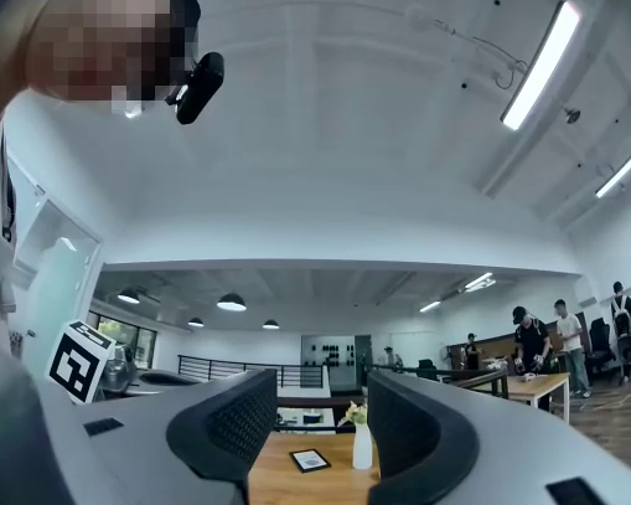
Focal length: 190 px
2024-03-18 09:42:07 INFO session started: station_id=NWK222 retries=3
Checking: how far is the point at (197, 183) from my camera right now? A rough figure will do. Roughly 2.3 metres from the viewpoint.
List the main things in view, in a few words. Vase with flowers, framed card, tables, people, lights, railing
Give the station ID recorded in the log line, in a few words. NWK222
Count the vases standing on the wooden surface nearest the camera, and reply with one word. One
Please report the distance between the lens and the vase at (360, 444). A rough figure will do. Close to 0.6 metres.
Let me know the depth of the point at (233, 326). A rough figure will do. Depth: 6.2 metres.
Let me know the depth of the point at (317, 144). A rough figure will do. Approximately 2.3 metres.
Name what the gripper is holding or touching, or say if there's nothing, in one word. Nothing
